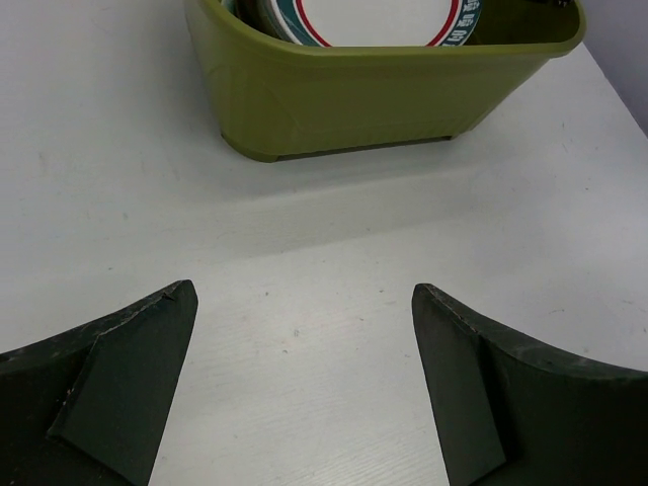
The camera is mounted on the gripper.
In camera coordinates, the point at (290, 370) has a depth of 35.0 centimeters.
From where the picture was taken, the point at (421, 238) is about 44.0 centimeters away.
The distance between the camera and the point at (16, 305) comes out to 31.5 centimeters.
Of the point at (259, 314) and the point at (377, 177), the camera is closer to the point at (259, 314).
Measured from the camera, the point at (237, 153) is 42.2 centimeters away.
